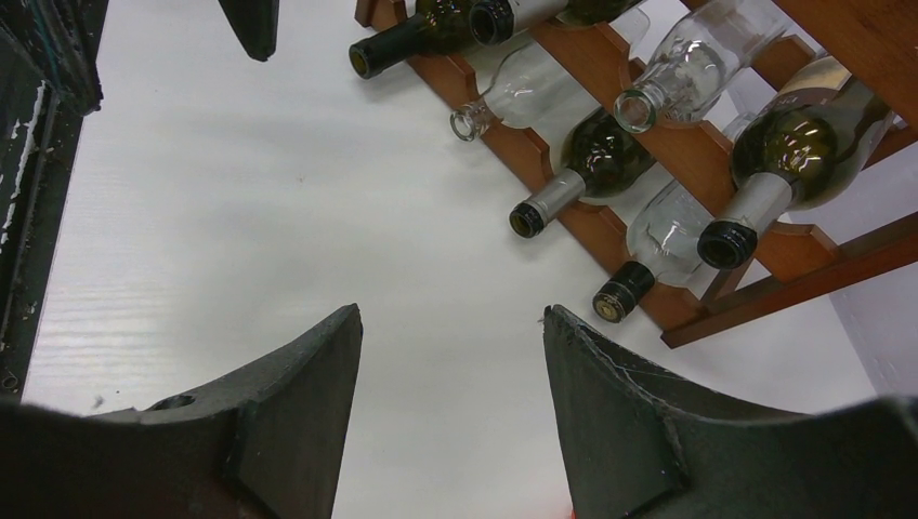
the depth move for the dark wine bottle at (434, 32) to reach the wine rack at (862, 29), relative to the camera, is closer
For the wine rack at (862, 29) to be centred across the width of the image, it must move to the left.
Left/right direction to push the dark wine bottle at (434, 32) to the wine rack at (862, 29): right.
